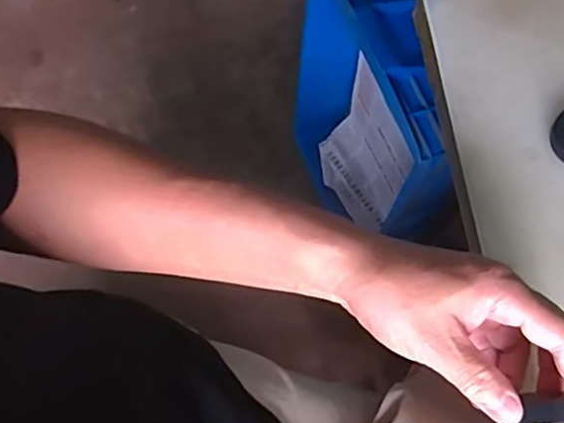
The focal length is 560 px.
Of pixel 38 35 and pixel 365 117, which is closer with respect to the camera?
pixel 365 117

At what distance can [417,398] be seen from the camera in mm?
437

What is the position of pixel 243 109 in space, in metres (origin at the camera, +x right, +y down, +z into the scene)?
(-0.087, -0.242, 1.417)

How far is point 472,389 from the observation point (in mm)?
275

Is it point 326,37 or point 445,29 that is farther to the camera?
point 326,37

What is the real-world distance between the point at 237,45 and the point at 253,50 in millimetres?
49

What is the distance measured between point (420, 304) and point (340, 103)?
0.92m

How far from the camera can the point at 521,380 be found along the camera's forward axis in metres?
0.32

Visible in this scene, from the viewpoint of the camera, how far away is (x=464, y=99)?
425 millimetres

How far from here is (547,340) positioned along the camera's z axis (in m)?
0.28

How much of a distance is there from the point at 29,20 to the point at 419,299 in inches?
60.07

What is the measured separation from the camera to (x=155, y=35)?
149.3 cm

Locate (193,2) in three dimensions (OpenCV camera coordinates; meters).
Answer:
(-0.209, -0.505, 1.486)

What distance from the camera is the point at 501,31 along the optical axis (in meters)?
0.43

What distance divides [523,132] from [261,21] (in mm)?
1119

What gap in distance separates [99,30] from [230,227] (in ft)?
4.43

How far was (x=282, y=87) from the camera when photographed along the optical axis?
54.56 inches

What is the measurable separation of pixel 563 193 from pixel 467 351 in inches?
6.90

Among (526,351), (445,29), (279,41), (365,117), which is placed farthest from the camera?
(279,41)

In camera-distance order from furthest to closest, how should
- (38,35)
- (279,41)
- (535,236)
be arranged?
1. (38,35)
2. (279,41)
3. (535,236)

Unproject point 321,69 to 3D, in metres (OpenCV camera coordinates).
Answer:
(0.076, -0.255, 1.057)

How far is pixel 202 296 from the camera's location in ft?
3.64
